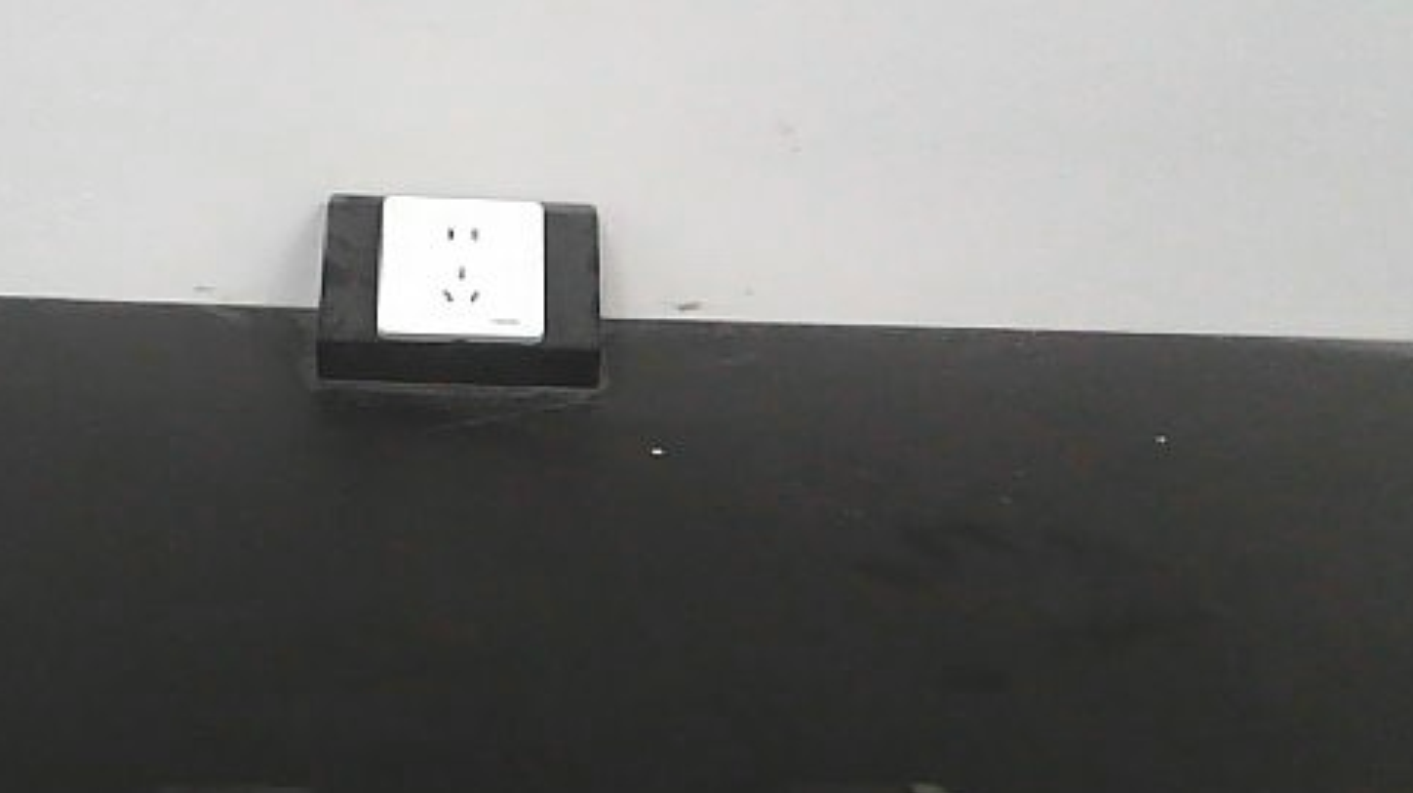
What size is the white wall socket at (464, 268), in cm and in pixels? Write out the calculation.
True span ≈ 8.6 cm
Endpoints: (378, 266), (542, 271)
Span in the image = sqrt((542 - 378)^2 + (271 - 266)^2) = 164 px
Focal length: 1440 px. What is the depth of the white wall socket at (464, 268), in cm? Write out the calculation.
Distance = focal length * true span / span in the image = 1440 * 8.6 / 164 = 75.5 cm
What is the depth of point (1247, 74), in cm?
77.3
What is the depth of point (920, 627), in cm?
59.5
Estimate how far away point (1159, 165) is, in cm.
79.8
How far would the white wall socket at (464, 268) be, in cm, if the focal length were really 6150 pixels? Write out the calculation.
Distance = focal length * true span / span in the image = 6150 * 8.6 / 164 = 322.5 cm
